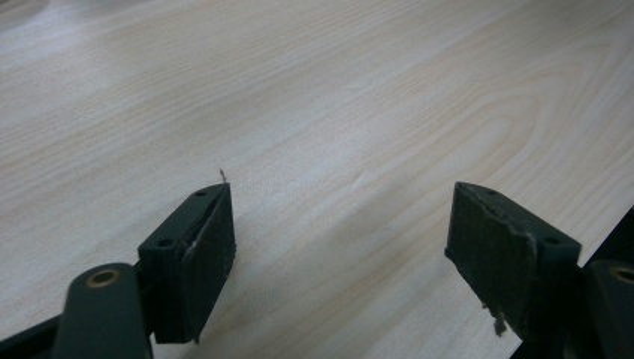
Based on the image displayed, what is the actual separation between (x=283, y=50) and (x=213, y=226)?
99 mm

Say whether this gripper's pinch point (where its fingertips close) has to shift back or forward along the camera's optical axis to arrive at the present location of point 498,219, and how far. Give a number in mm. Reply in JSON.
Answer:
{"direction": "back", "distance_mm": 41}

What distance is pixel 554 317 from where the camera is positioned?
0.06m

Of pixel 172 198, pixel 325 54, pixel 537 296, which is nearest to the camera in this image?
pixel 537 296

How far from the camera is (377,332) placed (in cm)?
10.7

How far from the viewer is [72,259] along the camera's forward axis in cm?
10.0

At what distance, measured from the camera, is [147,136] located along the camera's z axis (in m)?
0.12

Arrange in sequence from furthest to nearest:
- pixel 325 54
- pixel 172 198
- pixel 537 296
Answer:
pixel 325 54 → pixel 172 198 → pixel 537 296

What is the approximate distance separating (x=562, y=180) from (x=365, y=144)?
0.301 feet

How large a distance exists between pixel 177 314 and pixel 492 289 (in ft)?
0.23

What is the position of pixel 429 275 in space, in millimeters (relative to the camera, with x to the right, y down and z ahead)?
(41, 35, 117)

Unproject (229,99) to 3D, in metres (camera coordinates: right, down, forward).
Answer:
(-0.036, -0.033, 0.132)

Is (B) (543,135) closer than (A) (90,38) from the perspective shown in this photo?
No

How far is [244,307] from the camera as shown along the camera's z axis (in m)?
0.10

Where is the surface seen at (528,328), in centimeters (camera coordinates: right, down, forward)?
(4.2, 3.0, 6.4)

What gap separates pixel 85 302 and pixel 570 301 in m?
0.09

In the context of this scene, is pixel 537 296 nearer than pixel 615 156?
Yes

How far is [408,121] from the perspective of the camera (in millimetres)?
142

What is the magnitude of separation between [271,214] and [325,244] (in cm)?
2.2

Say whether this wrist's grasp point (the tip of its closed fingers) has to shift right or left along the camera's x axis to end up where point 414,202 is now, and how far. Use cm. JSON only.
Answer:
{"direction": "right", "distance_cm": 2.9}

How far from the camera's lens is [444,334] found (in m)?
0.11

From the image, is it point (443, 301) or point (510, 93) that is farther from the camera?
point (510, 93)

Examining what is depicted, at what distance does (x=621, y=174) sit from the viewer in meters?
0.15

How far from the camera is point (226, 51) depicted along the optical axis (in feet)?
0.46

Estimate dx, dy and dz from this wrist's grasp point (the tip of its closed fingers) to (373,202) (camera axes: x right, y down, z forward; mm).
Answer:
(12, 1, 11)

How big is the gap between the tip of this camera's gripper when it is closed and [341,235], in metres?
0.01
